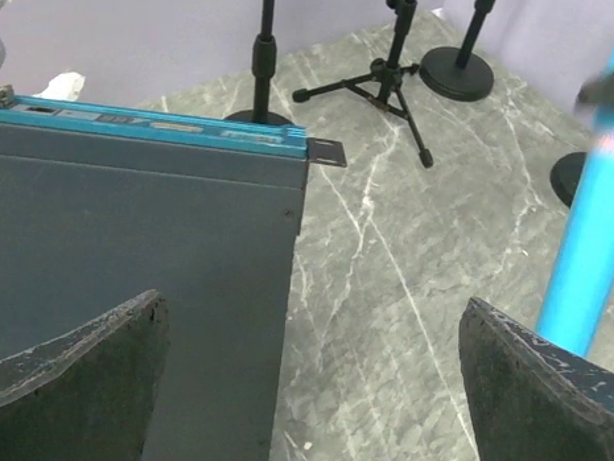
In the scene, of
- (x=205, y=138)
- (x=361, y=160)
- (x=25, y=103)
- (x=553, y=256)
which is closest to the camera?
(x=205, y=138)

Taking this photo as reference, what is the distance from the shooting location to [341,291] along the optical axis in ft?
1.879

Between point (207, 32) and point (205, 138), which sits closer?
point (205, 138)

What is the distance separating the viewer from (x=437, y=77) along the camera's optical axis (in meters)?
0.792

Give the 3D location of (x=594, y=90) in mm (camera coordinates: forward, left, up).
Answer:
(282, -147, 71)

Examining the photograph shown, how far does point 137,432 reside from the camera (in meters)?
0.128

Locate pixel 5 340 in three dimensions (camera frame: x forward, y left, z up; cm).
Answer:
(32.1, 16.6, -6.1)

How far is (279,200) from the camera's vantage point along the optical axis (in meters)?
0.286

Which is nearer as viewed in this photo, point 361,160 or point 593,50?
point 361,160

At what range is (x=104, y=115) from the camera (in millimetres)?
285

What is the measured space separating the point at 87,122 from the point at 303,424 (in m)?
0.319

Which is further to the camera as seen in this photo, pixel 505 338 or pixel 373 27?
pixel 373 27

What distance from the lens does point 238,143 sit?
27.5cm

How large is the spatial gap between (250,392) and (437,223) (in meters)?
0.370

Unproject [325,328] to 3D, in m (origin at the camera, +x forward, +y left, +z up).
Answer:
(0.544, -0.018, -0.093)

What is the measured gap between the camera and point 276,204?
286 millimetres

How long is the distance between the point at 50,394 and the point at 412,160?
647 mm

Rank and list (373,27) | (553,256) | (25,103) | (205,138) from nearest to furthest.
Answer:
(205,138) → (25,103) → (553,256) → (373,27)

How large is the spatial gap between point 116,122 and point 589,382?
0.806 feet

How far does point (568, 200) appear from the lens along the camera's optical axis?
68.1cm

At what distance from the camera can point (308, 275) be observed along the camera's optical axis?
1.900ft

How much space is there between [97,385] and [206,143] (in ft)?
0.601

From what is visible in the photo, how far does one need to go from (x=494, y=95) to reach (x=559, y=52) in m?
0.121
